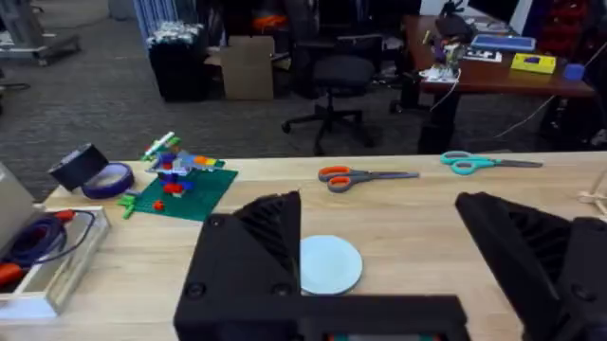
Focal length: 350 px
Depth of the spot at pixel x=49, y=188 from the viewer? Measure in meters. Format: JSON
Answer: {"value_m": 2.24}
I want to know how far the spot at pixel x=397, y=166 is from the camera. Measure in meters. Format: JSON
Answer: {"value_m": 0.76}
depth of the spot at pixel x=19, y=82
Measure in meters. Format: JSON
Answer: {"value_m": 3.87}
Depth-wise, the spot at pixel x=155, y=45 or the spot at pixel x=39, y=28: which comes first? Format: JSON
Answer: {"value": "spot at pixel x=155, y=45"}
Between the spot at pixel x=343, y=73 and the spot at pixel x=19, y=82, what's the distance? Measure in meters. Format: JSON
Answer: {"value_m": 3.80}
please estimate depth for the spot at pixel x=393, y=116
Measure in meters. Format: JSON
Answer: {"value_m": 2.97}
From the camera, how far is the spot at pixel x=343, y=73? Measure in meters. Format: JSON
Answer: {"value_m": 2.32}
